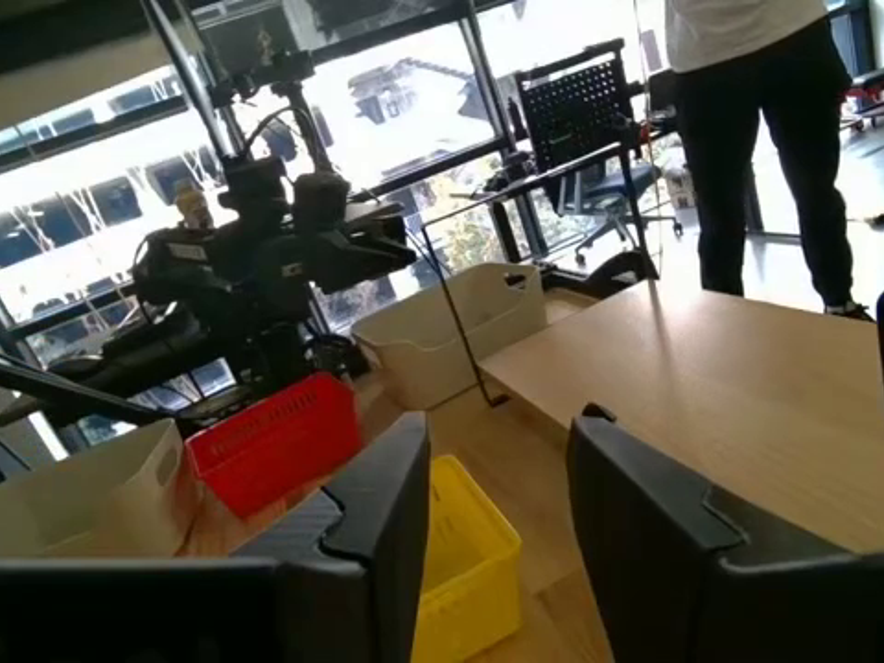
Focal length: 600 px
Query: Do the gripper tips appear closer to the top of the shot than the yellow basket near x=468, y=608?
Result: Yes.
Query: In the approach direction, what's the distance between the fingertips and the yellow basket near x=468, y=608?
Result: 5.2 inches.
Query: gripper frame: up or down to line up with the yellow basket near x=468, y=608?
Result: Down.
